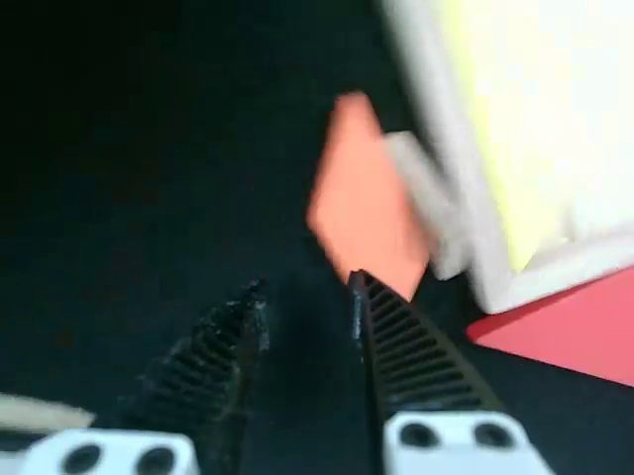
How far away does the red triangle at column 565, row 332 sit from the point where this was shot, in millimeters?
Its depth is about 148 millimeters.

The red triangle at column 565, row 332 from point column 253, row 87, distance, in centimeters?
Somewhere around 12.5 centimeters.

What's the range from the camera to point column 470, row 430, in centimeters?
That's 7.6 centimeters.

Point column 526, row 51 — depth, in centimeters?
Close to 12.0 centimeters.

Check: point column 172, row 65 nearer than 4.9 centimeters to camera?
No

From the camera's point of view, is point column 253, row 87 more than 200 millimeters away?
No

